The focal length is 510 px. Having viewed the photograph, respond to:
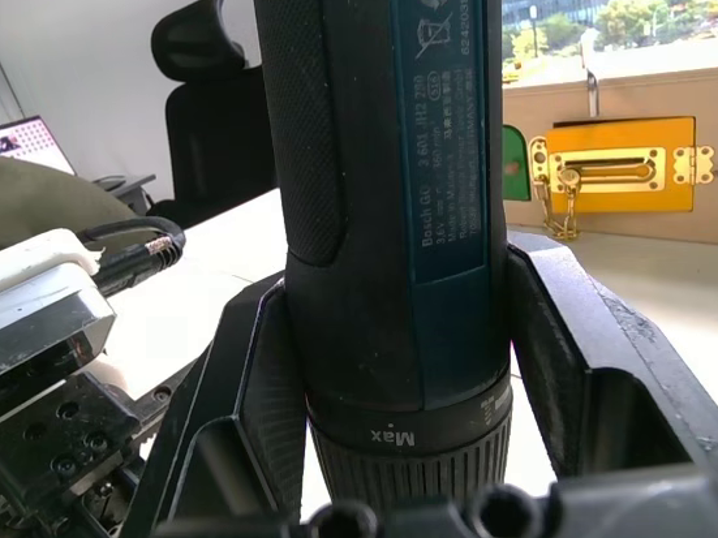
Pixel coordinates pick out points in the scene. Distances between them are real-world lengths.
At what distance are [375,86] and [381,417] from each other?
0.05 m

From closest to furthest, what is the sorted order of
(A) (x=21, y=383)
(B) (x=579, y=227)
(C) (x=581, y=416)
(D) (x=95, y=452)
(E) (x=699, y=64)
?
1. (C) (x=581, y=416)
2. (A) (x=21, y=383)
3. (D) (x=95, y=452)
4. (E) (x=699, y=64)
5. (B) (x=579, y=227)

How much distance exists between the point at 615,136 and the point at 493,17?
1.112ft

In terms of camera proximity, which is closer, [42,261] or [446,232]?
[446,232]

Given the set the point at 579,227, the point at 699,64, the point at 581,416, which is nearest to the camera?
the point at 581,416

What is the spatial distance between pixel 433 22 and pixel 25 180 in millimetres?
927

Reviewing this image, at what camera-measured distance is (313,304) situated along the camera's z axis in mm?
77

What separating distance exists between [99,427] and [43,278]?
5.1 centimetres

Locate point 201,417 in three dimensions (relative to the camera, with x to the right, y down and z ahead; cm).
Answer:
(-1.9, 1.8, 6.2)

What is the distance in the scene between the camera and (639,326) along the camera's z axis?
0.07 meters

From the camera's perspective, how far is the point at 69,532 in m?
0.14

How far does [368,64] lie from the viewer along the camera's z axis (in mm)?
61

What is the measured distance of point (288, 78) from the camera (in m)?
0.07

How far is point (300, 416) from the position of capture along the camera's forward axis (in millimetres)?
85

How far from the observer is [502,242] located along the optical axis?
7.7 centimetres

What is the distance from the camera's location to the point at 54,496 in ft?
0.45

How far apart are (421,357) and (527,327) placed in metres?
0.02

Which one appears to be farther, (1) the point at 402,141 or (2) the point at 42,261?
(2) the point at 42,261

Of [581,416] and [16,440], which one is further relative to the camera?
[16,440]

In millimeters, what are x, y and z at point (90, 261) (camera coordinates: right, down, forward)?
(-71, -2, 134)

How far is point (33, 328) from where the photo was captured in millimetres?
114

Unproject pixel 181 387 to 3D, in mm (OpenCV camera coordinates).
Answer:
(-23, 16, 67)

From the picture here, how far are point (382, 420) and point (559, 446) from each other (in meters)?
0.03
